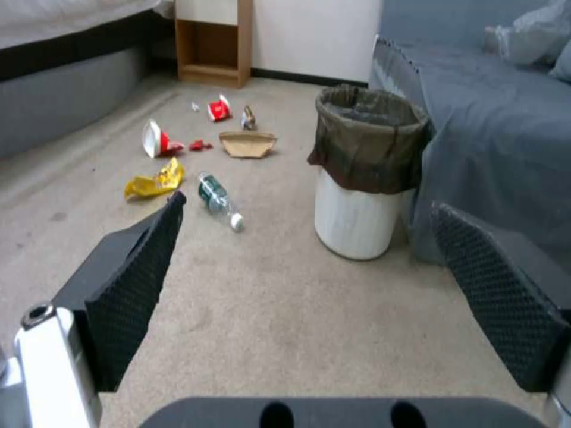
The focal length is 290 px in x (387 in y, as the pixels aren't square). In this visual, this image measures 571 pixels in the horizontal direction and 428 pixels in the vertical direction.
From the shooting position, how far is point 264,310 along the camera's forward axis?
55.5 centimetres

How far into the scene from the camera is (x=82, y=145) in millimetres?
1015

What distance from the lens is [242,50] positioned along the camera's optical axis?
173.2 cm

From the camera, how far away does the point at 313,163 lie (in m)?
0.654

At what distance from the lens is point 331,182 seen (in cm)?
64.5

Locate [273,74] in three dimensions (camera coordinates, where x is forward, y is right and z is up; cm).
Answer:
(199.3, -8.9, 71.2)

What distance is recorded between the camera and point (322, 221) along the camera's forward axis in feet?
2.325

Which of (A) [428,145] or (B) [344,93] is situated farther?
(B) [344,93]

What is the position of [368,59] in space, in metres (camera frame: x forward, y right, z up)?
(1.892, 0.535, 0.751)

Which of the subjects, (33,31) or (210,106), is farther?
(210,106)

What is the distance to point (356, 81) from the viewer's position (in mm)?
1955

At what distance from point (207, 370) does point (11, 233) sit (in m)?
0.561

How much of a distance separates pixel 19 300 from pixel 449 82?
38.70 inches

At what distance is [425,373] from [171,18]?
181.4 cm

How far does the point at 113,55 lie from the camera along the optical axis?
129.8 cm

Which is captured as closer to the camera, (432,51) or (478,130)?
(478,130)

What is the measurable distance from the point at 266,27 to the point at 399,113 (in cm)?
143.0

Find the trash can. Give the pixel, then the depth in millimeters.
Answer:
(360, 179), 597 millimeters
